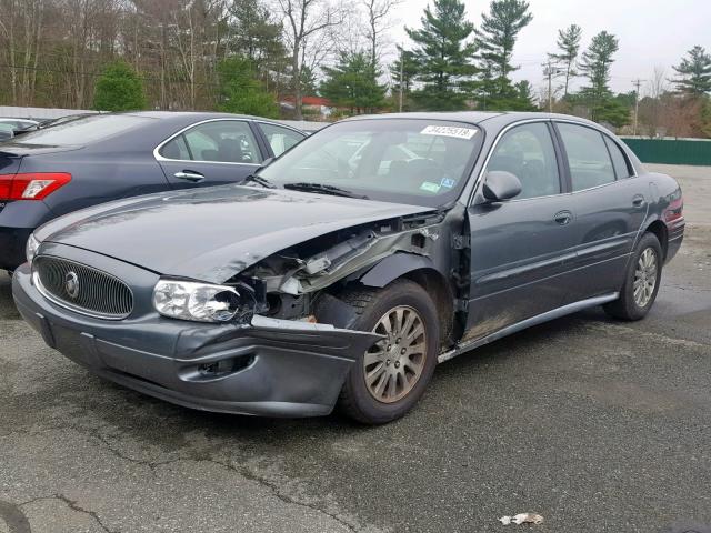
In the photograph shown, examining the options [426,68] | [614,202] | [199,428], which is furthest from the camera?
[426,68]

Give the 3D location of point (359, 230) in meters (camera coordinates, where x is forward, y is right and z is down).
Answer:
(3.42, 0.02, -0.18)

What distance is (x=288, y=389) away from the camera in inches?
119

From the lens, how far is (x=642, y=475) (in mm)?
3123

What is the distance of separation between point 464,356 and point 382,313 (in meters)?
1.55

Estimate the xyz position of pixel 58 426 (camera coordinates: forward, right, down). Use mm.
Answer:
(3365, -1423, 769)

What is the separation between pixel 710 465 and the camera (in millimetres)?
3242

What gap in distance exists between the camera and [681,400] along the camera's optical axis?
160 inches

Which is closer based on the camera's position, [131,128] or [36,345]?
[36,345]

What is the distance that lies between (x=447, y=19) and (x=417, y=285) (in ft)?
176

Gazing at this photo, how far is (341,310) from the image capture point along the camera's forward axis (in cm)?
324

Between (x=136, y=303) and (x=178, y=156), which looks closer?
(x=136, y=303)

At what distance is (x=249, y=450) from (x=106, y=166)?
2.92 meters

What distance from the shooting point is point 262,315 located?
299cm

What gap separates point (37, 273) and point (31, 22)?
142ft

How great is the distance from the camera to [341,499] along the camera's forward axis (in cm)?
281

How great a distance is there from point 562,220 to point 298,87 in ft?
153

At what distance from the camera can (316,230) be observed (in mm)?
3213

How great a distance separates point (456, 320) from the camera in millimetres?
3967

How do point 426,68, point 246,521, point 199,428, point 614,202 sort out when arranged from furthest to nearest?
point 426,68
point 614,202
point 199,428
point 246,521

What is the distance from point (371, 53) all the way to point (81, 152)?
54.3 m

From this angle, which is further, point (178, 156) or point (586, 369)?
point (178, 156)

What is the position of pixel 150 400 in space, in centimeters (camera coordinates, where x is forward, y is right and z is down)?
(371, -108, 71)
